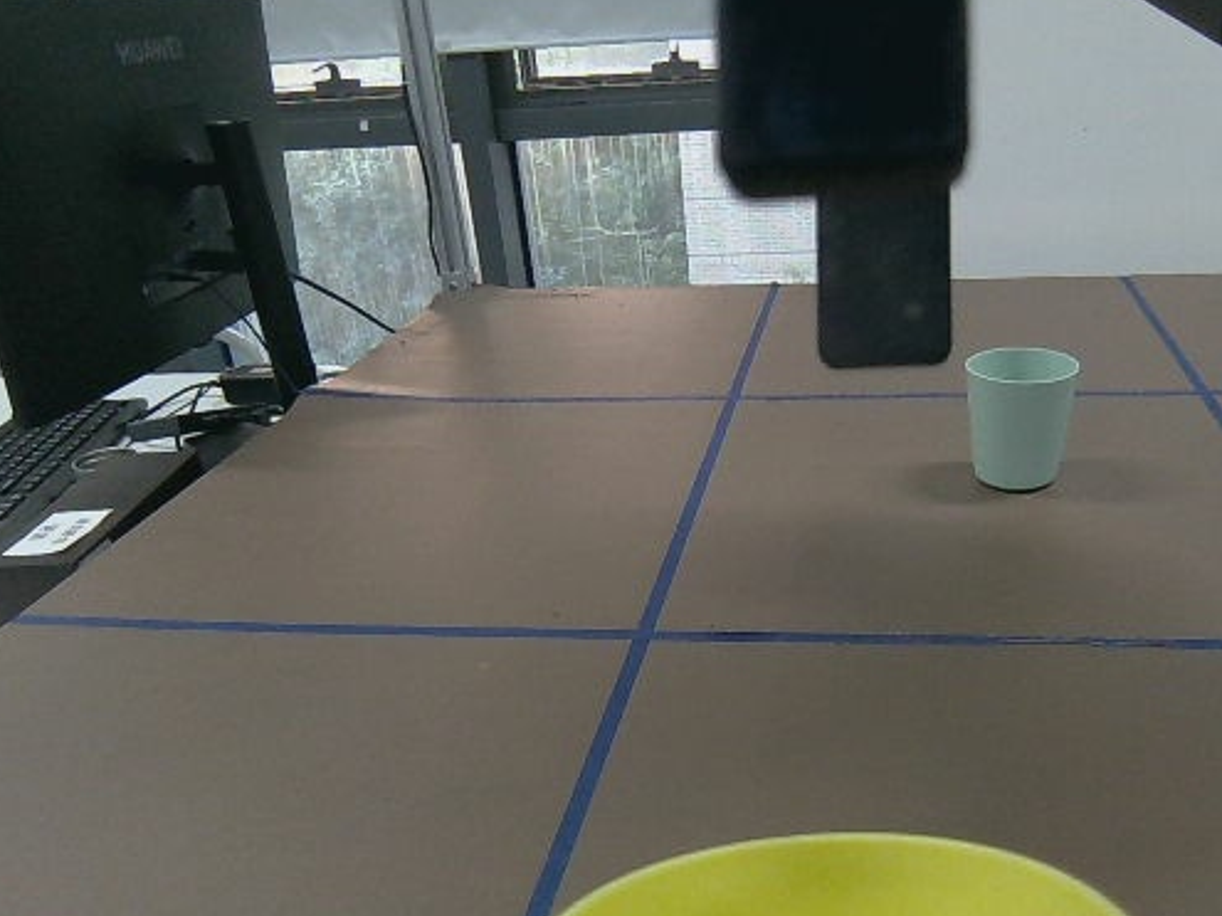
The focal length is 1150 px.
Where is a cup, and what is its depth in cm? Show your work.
Position in the image: (1023, 386)
Edges: (1023, 349), (1023, 490)
Apparent size = 490 − 349 = 141 px
Physical size ≈ 10.3 cm
Depth = focal length × physical size ÷ apparent size = 1150 × 10.3 ÷ 141 = 84.0 cm
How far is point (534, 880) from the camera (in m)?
0.483
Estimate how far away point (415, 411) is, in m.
1.011
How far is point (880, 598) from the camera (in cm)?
68.2
